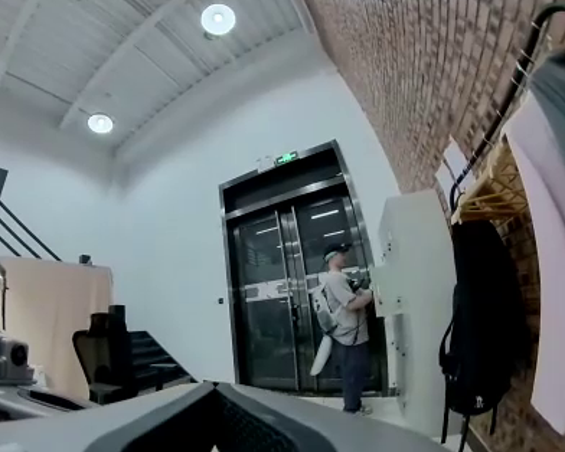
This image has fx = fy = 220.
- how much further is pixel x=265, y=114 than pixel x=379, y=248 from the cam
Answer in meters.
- 1.11 metres
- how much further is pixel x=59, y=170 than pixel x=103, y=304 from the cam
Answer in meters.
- 1.23 metres
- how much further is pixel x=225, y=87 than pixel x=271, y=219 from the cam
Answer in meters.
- 0.93 metres
